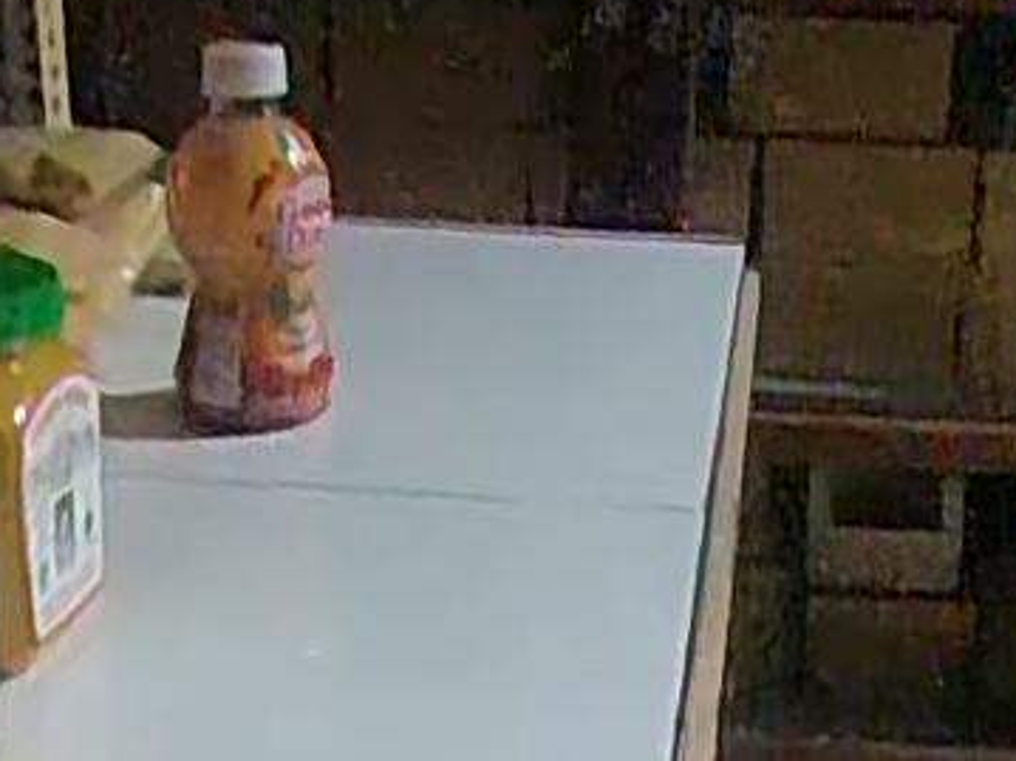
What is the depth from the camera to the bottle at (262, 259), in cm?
68.3
